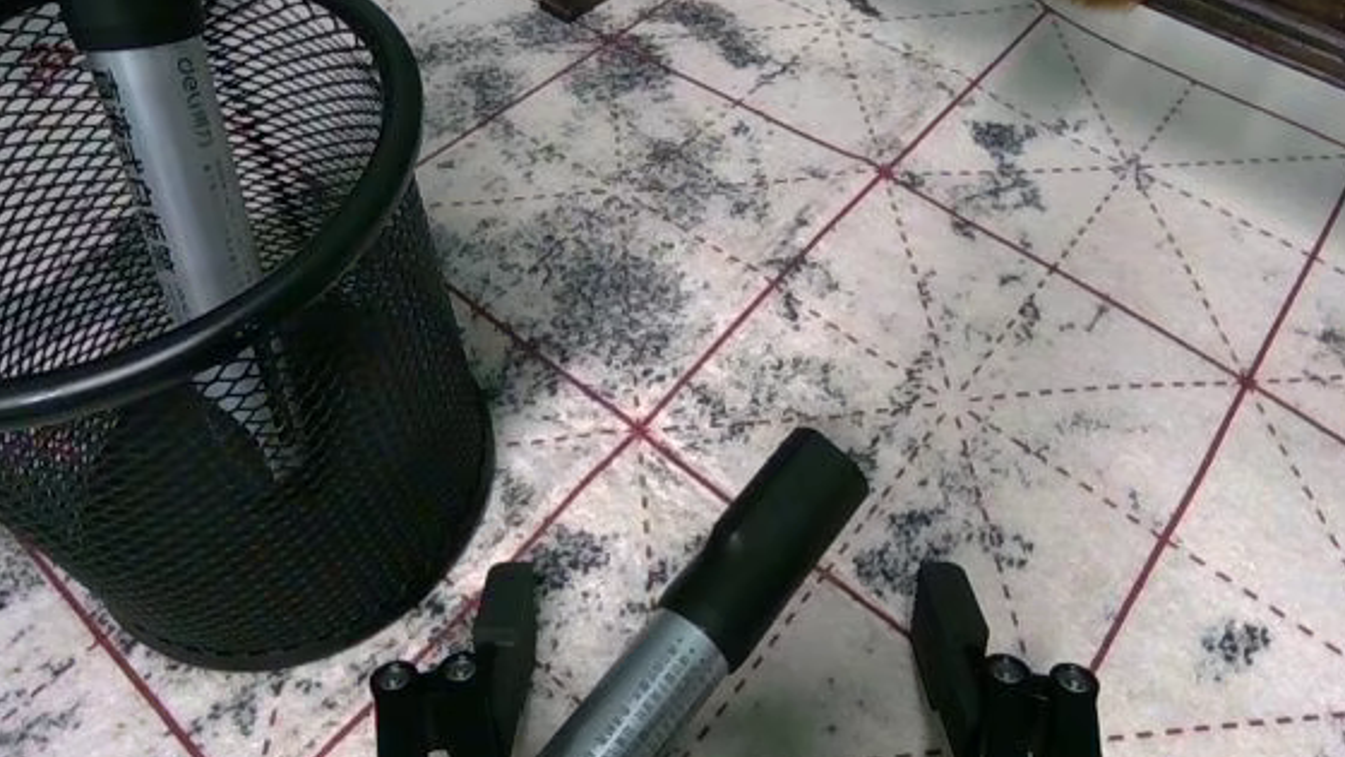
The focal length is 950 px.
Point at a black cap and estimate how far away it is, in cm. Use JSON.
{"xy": [774, 532], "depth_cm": 17.5}
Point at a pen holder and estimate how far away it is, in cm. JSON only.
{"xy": [75, 414], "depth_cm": 10.2}
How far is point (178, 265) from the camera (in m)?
0.153
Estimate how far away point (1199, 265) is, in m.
0.234
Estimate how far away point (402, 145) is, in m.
0.124
